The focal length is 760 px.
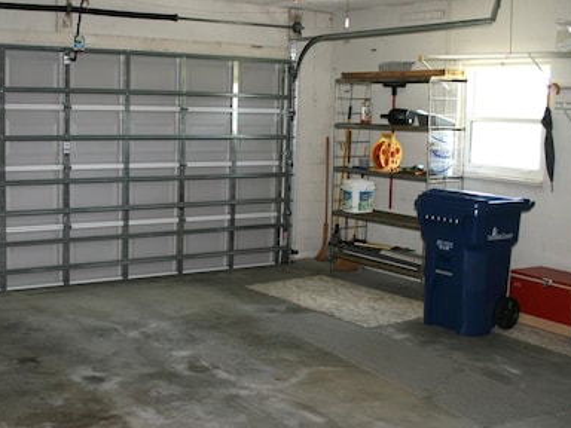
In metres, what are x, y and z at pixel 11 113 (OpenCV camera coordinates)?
(-2.55, -0.94, 6.86)

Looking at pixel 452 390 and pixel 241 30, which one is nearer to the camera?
pixel 452 390

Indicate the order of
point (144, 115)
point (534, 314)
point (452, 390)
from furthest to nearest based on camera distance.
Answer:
point (144, 115), point (534, 314), point (452, 390)

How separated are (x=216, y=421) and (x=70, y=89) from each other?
4028 millimetres

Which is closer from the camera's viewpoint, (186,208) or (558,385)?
(558,385)

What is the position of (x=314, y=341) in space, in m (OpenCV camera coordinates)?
(0.22, 0.97, 5.87)

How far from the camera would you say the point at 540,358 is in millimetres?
5732

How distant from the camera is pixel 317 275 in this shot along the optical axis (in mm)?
8208

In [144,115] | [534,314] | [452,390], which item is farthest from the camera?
[144,115]

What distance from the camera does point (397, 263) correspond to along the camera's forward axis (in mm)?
7648

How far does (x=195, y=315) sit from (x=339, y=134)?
3463 mm

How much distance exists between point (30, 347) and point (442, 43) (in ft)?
16.3

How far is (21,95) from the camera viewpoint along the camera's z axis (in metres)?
6.90

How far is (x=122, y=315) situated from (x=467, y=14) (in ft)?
14.3

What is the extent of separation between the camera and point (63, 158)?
7201mm

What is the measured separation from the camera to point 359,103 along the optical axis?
8845 millimetres

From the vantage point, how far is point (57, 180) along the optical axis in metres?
7.18

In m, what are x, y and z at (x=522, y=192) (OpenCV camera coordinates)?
(2.12, -0.20, 7.08)

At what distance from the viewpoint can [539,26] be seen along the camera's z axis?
689cm

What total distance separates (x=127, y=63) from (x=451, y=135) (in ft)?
10.6

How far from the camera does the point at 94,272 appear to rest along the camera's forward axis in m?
7.58

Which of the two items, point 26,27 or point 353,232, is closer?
point 26,27

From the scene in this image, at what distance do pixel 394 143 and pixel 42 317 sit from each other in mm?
3911
